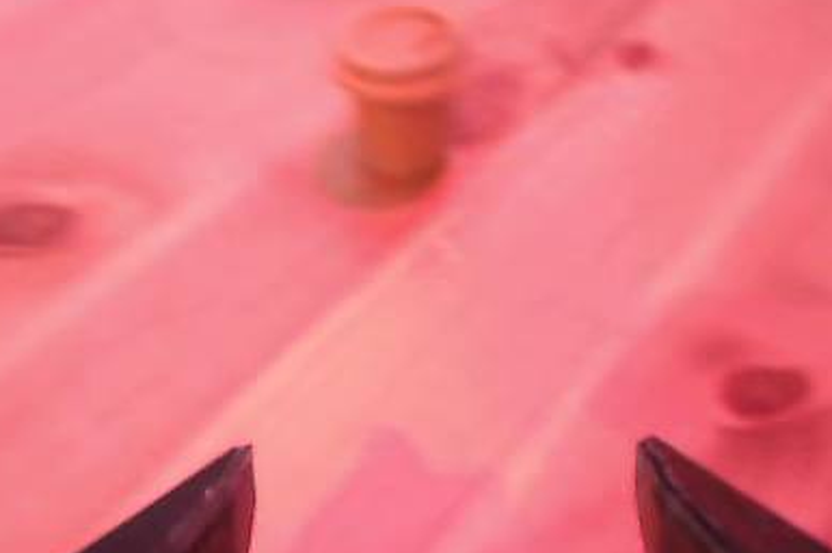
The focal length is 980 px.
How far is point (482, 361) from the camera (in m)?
0.181
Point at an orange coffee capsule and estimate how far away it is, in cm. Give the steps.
Location: (400, 115)
Endpoints: (384, 179), (406, 7)
Span in pixels = √((406 - 384)² + (179 - 7)²) = 173 px
Physical span ≈ 3.7 cm
Depth = focal length × physical span / span in pixels = 980 × 3.7 / 173 = 21.0 cm
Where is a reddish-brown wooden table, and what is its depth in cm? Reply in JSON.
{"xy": [783, 57], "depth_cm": 24.1}
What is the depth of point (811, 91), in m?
0.231
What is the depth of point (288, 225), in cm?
20.8
